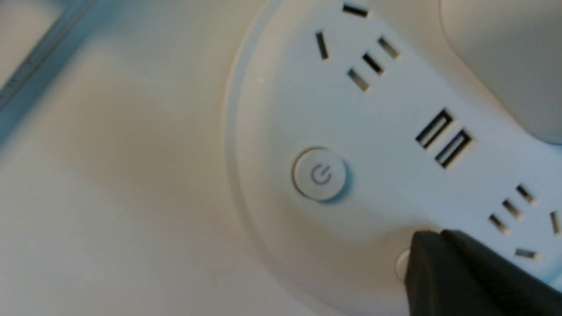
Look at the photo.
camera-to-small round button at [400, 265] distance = 11.7 cm
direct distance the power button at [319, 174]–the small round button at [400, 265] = 3.6 cm
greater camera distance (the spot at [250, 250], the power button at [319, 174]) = the spot at [250, 250]
